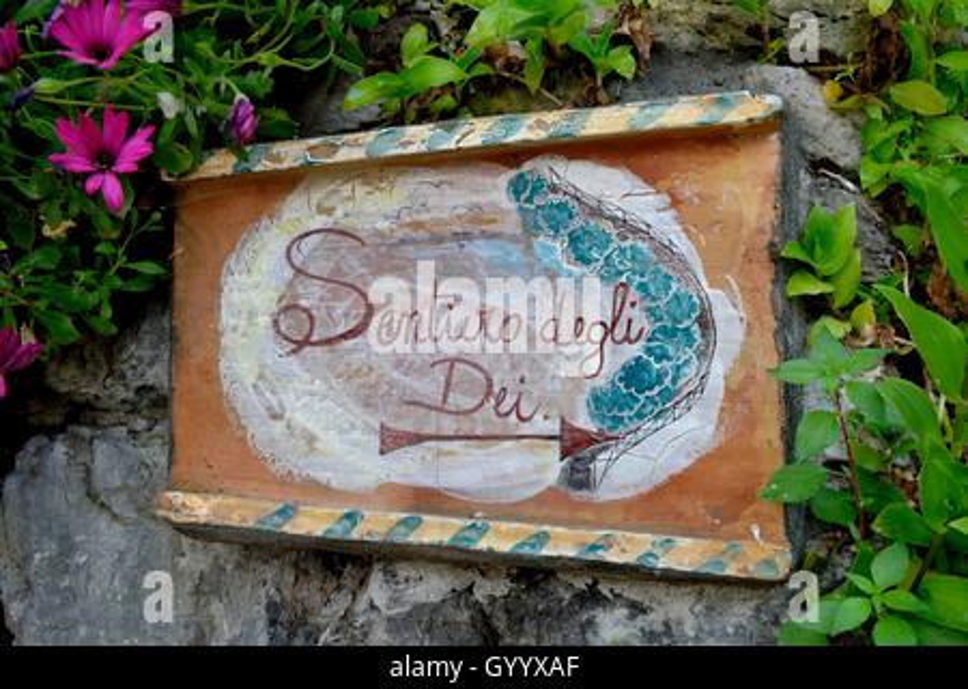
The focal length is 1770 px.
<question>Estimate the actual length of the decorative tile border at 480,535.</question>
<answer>0.310 m</answer>
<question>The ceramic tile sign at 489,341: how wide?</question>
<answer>0.300 m</answer>
